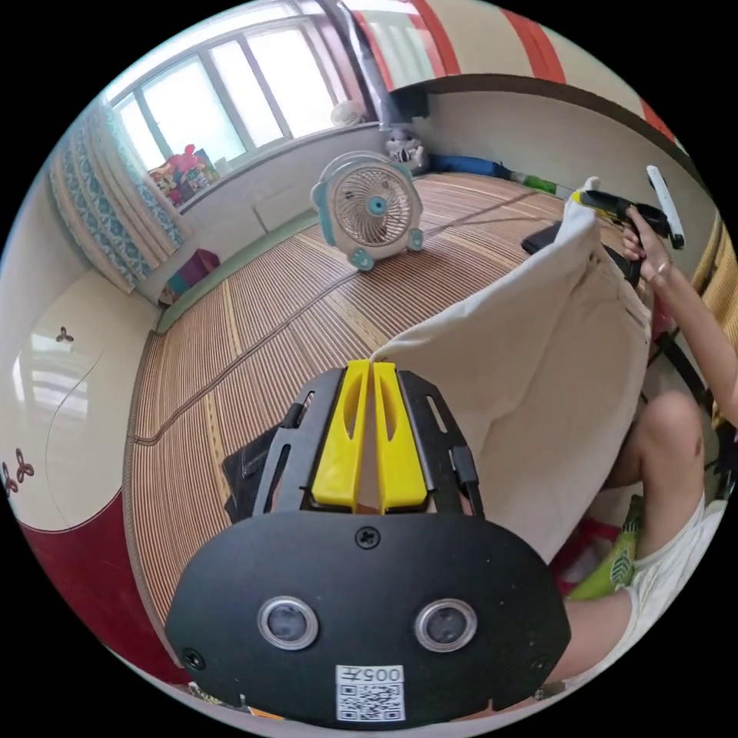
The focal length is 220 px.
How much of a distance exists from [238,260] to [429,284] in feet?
4.913

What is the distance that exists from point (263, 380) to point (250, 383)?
0.054m

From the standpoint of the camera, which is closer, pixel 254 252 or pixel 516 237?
pixel 516 237

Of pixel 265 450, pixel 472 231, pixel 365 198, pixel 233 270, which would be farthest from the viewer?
pixel 233 270

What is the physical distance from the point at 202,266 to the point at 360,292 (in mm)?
1677

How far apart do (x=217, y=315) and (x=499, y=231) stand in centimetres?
144.0

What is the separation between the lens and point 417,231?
713mm

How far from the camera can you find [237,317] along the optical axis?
87.4 centimetres

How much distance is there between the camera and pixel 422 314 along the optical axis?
588 mm

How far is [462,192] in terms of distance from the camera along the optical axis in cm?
105.2

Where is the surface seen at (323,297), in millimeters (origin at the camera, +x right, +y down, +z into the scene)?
(-173, -276, 743)

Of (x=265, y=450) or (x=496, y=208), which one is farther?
(x=496, y=208)

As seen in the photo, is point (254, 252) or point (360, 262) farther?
point (254, 252)

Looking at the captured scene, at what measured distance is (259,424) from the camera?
0.547 m

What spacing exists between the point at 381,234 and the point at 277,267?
0.632 m

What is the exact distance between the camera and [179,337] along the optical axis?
39.47 inches

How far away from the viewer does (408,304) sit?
623mm

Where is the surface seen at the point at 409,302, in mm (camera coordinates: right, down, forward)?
(115, -216, 625)

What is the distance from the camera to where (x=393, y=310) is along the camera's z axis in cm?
62.0

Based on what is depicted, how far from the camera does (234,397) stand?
628 mm

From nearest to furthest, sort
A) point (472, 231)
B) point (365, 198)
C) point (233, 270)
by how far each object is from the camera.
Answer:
1. point (365, 198)
2. point (472, 231)
3. point (233, 270)

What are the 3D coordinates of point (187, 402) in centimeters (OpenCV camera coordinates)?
(-74.7, 11.4, 68.8)

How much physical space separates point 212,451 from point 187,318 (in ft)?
3.591
